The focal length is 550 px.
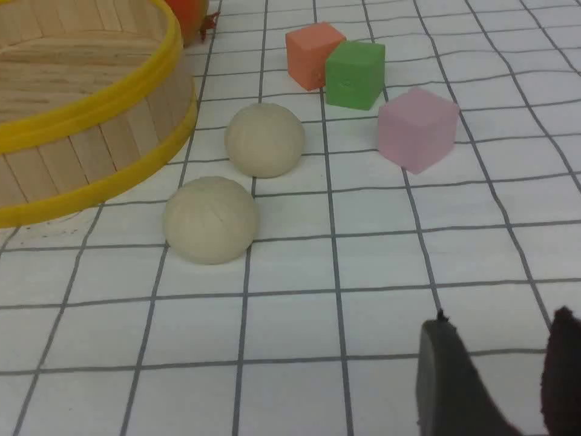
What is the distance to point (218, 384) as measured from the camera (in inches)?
9.46

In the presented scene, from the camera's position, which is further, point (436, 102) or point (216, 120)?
point (216, 120)

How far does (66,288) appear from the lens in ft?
0.979

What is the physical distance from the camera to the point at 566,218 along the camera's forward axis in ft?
0.977

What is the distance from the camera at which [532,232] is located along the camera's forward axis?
0.293 metres

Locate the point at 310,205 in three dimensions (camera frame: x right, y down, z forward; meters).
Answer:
(0.011, -0.007, 0.314)

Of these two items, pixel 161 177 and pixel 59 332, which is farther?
pixel 161 177

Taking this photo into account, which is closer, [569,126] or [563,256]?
[563,256]

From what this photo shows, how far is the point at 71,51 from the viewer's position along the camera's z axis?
446 millimetres

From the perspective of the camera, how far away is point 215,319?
0.872 feet

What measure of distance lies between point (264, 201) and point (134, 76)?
0.108m

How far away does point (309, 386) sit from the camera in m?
0.231

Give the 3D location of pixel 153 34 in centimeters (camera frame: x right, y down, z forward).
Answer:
(-10.6, -14.1, 42.7)

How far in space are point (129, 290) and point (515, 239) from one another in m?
0.205

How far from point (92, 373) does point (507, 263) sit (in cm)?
21.0

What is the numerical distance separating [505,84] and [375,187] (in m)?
0.151

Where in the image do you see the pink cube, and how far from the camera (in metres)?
[418, 128], 0.323 metres

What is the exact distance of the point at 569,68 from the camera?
1.324ft
